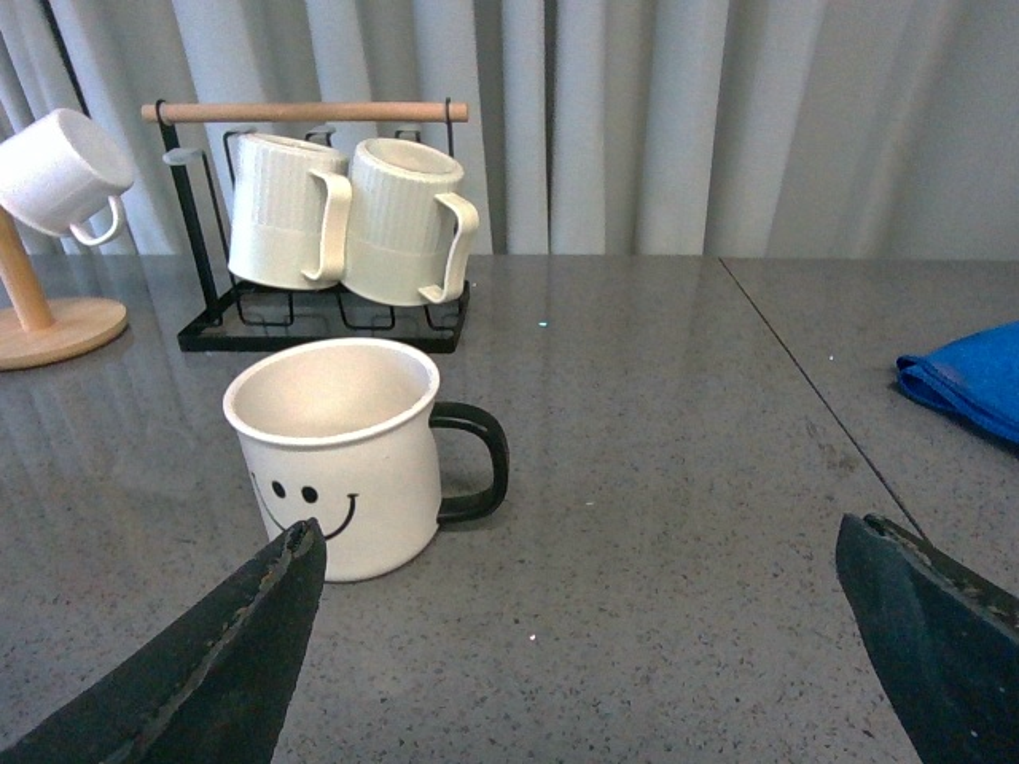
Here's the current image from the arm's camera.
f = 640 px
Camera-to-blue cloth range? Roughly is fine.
16 inches
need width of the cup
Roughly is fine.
4 inches
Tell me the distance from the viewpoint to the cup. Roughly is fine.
10 inches
